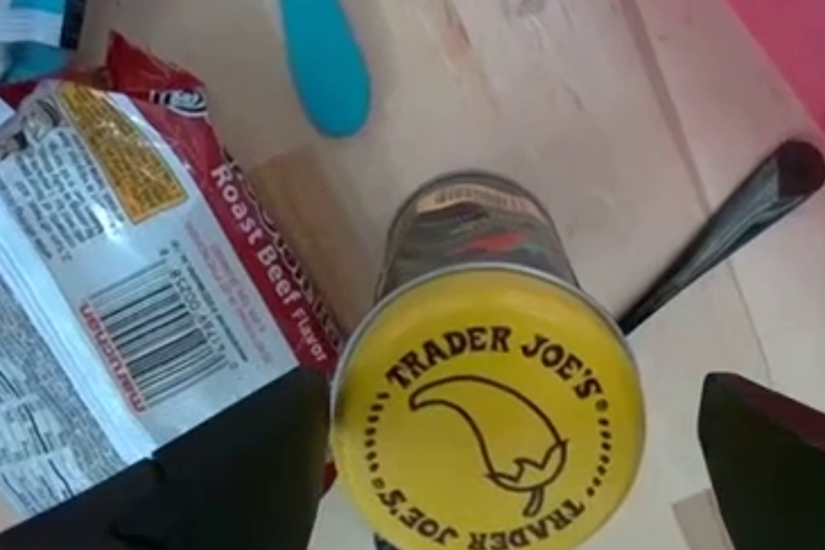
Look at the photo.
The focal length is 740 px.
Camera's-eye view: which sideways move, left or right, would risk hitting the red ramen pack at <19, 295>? Left
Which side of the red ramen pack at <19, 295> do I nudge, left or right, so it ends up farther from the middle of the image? Right
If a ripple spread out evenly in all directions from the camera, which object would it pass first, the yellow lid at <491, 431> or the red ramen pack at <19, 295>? The yellow lid
